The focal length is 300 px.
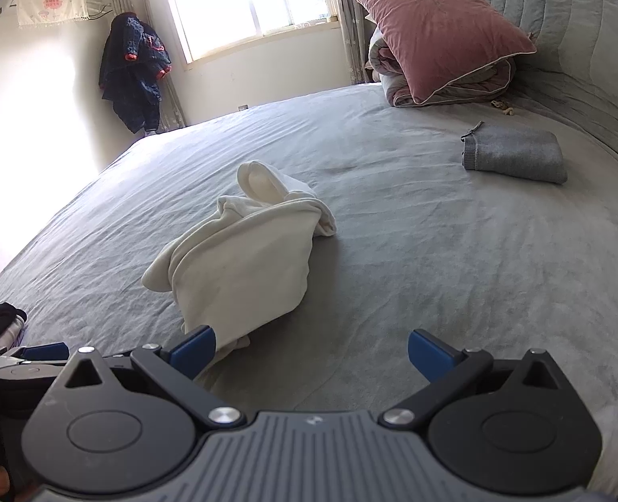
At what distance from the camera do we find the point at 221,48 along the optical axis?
2.105 meters

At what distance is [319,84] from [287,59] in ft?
1.171

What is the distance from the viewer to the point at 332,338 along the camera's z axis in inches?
10.45

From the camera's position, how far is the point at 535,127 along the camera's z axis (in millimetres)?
549

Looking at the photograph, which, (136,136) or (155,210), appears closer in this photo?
(155,210)

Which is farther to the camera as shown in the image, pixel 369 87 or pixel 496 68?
pixel 369 87

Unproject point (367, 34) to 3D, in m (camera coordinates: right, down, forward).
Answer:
(0.443, -1.690, 1.834)

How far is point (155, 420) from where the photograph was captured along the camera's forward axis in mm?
50

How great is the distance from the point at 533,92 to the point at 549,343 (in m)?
0.924

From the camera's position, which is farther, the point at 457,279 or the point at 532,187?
the point at 532,187

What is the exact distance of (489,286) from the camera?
26.2cm

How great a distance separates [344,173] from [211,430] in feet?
1.728

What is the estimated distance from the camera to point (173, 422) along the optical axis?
0.166 feet

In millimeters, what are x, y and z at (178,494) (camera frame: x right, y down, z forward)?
(-22, 40, 33)

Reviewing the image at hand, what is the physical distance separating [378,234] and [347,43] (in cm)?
220.9

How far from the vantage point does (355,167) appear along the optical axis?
1.819 ft

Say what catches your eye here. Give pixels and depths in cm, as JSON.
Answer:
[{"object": "pink pillow", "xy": [442, 37], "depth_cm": 58.0}, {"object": "folded grey cloth", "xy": [514, 153], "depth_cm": 39.4}, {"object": "dark jacket", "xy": [134, 69], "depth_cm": 179.2}]

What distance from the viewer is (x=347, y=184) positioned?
502 mm
